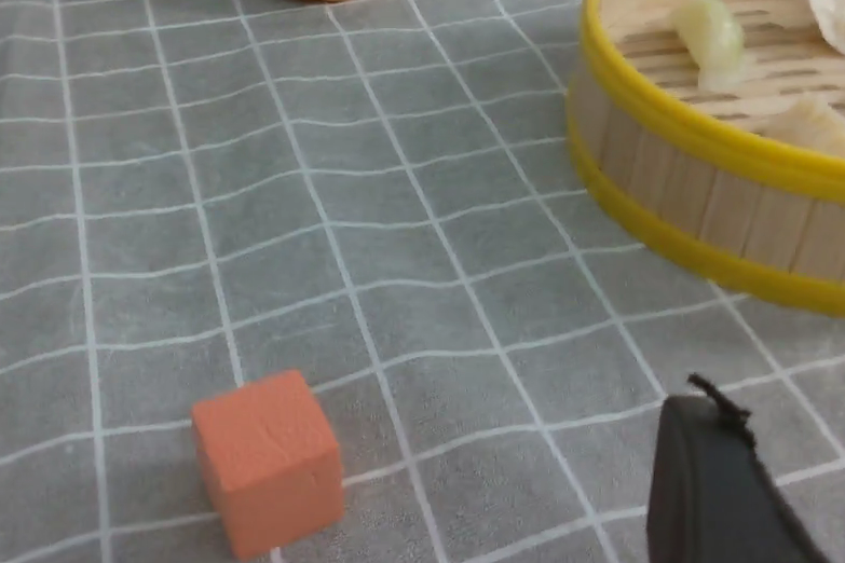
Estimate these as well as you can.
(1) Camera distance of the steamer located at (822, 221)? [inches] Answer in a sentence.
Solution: The camera is separated from the steamer located at (822, 221) by 13.9 inches.
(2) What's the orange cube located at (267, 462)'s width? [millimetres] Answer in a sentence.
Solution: Measured across, the orange cube located at (267, 462) comes to 39 millimetres.
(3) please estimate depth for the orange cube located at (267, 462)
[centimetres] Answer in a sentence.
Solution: The z-distance from the camera to the orange cube located at (267, 462) is 27.6 centimetres.
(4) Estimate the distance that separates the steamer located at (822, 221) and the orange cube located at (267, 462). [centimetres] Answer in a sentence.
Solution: The vector from the steamer located at (822, 221) to the orange cube located at (267, 462) has a length of 21.5 centimetres.
